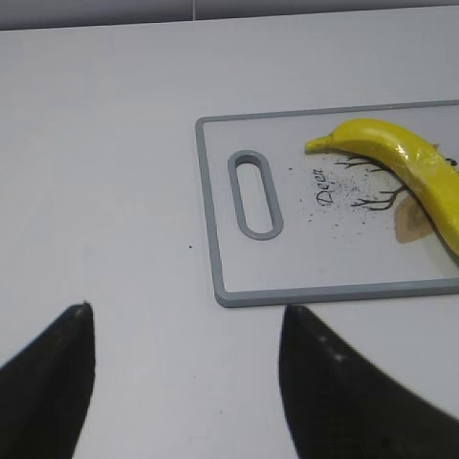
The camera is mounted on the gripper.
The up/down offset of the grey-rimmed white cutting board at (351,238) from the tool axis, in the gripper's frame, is 85 mm down.
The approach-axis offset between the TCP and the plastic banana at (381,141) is 331 mm.
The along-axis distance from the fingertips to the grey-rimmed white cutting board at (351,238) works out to 265 mm.
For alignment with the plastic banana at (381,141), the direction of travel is right.
